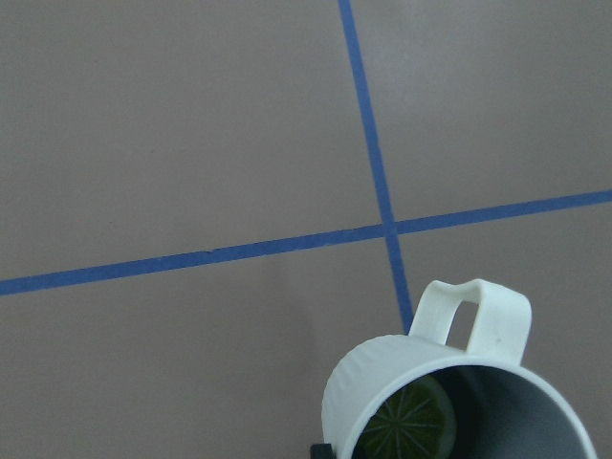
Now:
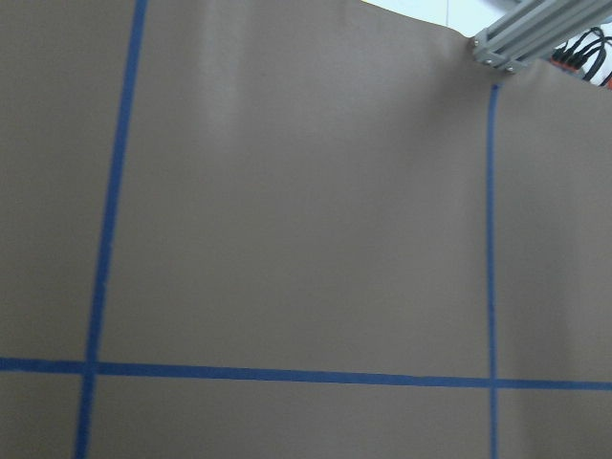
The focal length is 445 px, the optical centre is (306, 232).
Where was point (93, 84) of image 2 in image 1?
out of view
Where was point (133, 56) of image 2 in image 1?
out of view
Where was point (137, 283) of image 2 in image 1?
[402, 137]
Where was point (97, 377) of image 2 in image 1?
[398, 236]
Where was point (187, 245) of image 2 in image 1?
[435, 90]
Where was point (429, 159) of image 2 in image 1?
out of view
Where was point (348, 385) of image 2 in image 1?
out of view
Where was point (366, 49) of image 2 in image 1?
out of view
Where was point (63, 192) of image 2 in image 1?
[305, 66]
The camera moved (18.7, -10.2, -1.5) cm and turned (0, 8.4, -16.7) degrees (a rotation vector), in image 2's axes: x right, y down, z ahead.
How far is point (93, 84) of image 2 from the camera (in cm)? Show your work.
Match in image 1: out of view, so can't triangulate
Depth: about 38.7 cm
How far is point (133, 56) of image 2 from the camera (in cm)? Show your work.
Match in image 1: out of view, so can't triangulate
Depth: about 40.2 cm
